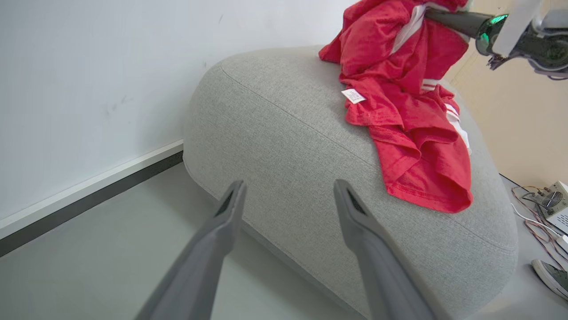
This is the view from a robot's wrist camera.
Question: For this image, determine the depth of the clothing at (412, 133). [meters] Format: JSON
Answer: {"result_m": 0.276}

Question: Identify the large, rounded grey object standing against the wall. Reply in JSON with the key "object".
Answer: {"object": "bean bag"}

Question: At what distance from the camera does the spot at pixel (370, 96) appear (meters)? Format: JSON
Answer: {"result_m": 0.294}

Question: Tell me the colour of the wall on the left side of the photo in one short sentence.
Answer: The wall on the left is white.

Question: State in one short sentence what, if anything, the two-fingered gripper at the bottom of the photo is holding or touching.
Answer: The gripper at the bottom is open and isn't holding anything.

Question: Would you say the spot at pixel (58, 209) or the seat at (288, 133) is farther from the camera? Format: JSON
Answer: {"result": "spot at pixel (58, 209)"}

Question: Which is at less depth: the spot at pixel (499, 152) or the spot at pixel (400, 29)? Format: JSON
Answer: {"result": "spot at pixel (400, 29)"}

